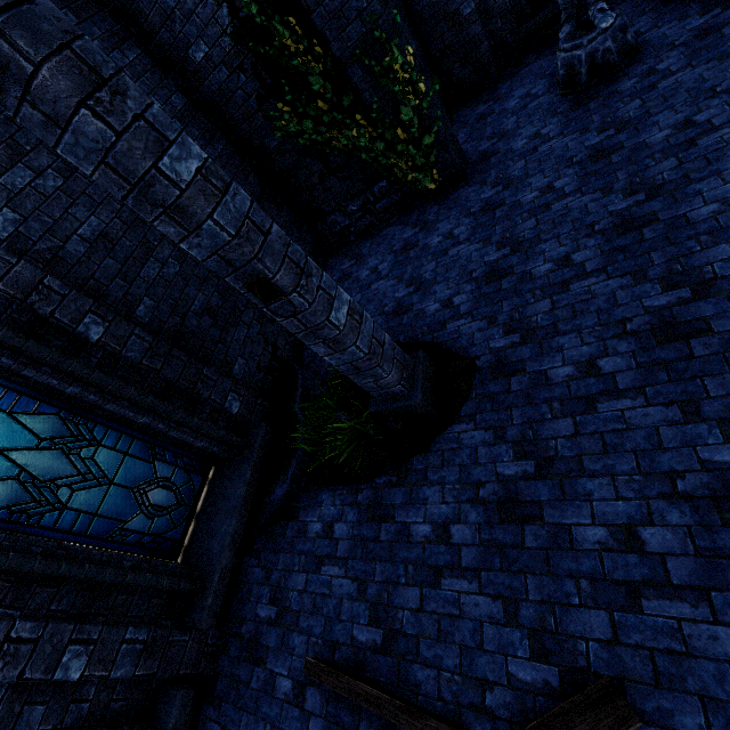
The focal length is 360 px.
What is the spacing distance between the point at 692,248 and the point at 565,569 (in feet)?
10.5

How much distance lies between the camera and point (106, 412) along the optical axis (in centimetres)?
435

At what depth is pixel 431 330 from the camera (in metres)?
5.07

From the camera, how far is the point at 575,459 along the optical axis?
318 cm

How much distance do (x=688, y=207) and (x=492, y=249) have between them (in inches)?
82.0

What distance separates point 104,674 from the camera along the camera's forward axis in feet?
11.5

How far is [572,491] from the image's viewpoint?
121 inches

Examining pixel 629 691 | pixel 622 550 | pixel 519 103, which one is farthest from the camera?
pixel 519 103

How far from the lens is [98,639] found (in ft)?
11.6

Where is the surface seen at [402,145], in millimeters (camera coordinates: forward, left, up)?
(6016, -611, 3619)

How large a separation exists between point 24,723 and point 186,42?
27.4 feet

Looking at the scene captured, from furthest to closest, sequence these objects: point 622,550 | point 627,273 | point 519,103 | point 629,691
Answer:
point 519,103 > point 627,273 > point 622,550 > point 629,691

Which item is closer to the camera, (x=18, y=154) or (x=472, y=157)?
(x=18, y=154)

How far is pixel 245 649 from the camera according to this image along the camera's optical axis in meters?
4.22

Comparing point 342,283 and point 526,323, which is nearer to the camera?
point 526,323

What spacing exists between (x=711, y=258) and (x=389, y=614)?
4454 millimetres

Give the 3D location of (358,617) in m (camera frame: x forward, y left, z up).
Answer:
(3.62, 0.06, -2.50)

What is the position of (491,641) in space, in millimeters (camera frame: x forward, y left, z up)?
(2879, -994, -2182)

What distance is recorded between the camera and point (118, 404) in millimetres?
4156

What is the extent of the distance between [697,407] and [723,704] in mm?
1859

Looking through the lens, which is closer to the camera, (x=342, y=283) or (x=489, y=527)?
(x=489, y=527)

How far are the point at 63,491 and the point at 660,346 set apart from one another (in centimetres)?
612

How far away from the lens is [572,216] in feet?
15.1
